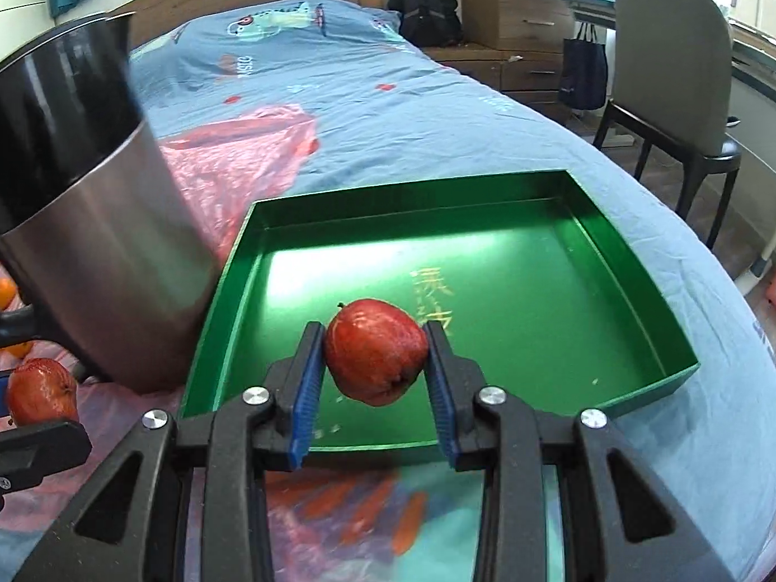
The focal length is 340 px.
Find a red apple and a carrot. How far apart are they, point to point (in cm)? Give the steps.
Red apple: pixel (375, 346), depth: about 9.8 cm
Carrot: pixel (405, 533), depth: about 12.1 cm
Gap across the image: about 11.1 cm
Depth gap = 12.1 - 9.8 = 2.3 cm
Straight-line distance = sqrt(gap across the image^2 + depth gap^2) = sqrt(11.1^2 + 2.3^2) = 11.3 cm
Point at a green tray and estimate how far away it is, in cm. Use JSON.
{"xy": [536, 291], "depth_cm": 22.7}
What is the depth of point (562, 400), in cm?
16.5
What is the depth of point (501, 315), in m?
0.217
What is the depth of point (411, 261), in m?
0.267
